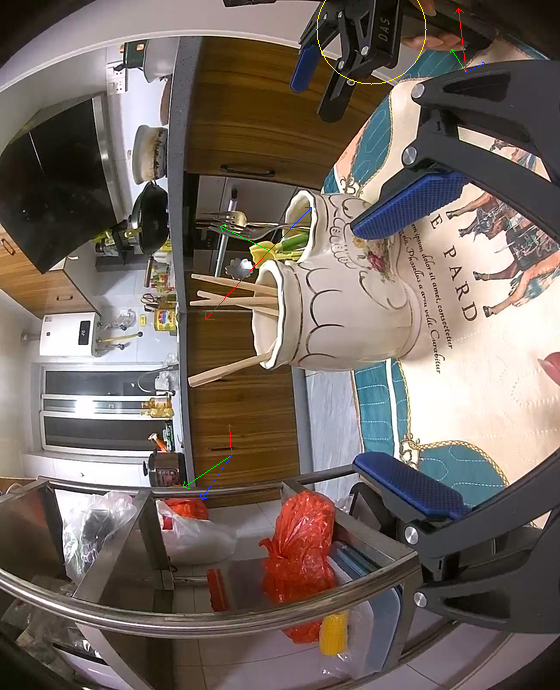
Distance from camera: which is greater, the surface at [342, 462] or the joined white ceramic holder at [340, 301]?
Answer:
the surface at [342, 462]
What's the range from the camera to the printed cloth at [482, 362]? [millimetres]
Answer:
~150 mm
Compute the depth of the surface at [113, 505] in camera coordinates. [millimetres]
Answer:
~403 mm
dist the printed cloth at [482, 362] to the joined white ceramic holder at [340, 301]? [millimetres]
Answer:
~115 mm
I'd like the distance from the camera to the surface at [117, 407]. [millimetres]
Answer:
~1863 mm
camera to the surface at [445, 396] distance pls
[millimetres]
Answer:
~182 mm
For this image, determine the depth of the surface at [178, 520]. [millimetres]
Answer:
~693 mm
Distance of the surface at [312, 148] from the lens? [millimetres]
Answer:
~530 mm
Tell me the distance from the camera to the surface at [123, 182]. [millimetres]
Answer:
~1036 mm
